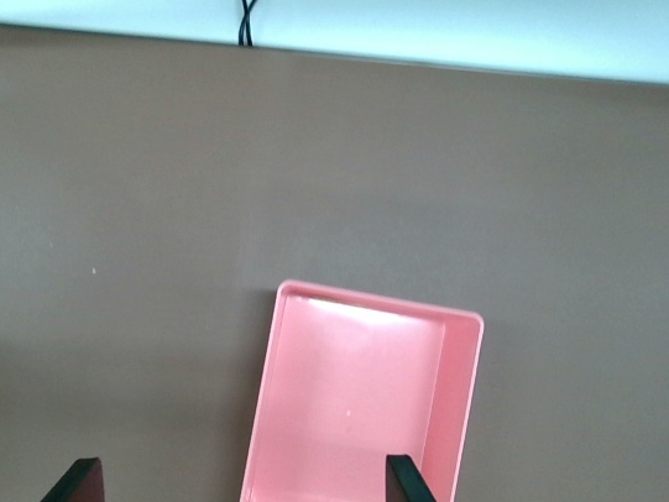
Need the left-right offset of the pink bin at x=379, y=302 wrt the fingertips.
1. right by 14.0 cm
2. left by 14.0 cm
1
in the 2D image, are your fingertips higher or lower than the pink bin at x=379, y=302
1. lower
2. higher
1
